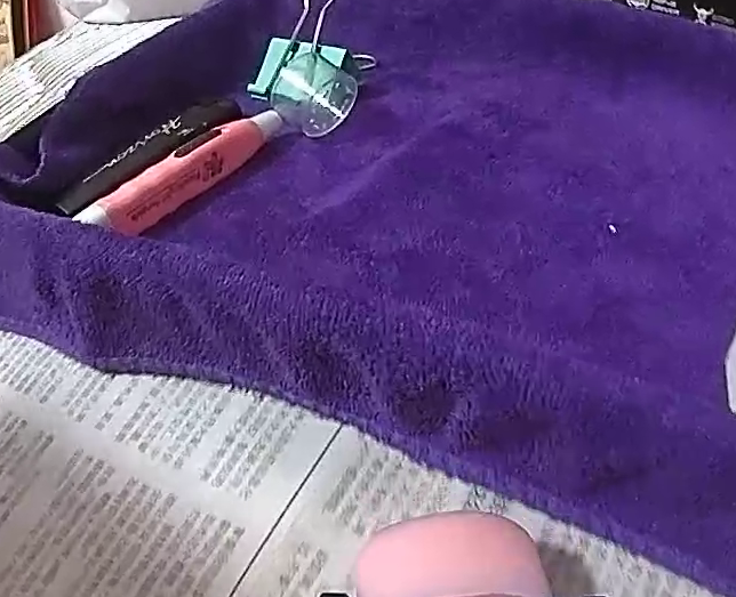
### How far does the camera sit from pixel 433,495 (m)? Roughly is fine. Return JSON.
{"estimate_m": 0.14}

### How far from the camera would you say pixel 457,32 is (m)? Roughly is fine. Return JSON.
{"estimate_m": 0.29}

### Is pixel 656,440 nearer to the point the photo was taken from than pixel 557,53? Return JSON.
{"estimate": true}

